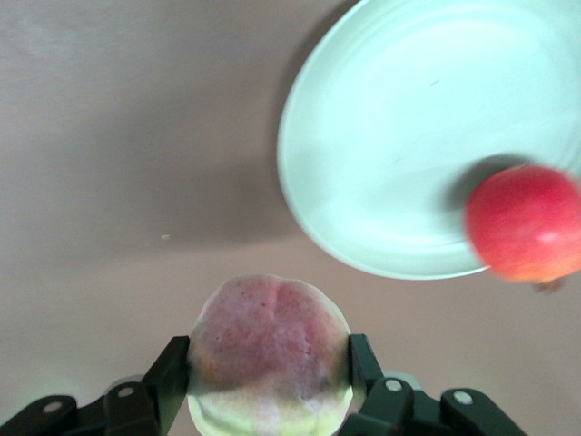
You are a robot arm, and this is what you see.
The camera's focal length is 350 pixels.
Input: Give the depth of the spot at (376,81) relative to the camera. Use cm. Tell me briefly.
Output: Maybe 22.9 centimetres.
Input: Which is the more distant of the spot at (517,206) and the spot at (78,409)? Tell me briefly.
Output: the spot at (517,206)
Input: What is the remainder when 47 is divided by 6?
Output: The remainder is 5.
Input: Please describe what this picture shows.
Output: A black gripper is positioned around a peach-like fruit with pink and pale yellow-green skin, while a red pomegranate-like fruit appears at the edge of a pale green plate.
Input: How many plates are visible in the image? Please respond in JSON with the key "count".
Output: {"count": 1}
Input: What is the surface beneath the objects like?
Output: The objects are on a plain, smooth surface of a greyish-beige colour.
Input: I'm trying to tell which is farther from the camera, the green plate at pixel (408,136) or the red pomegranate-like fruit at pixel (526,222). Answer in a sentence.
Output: The green plate is deeper.
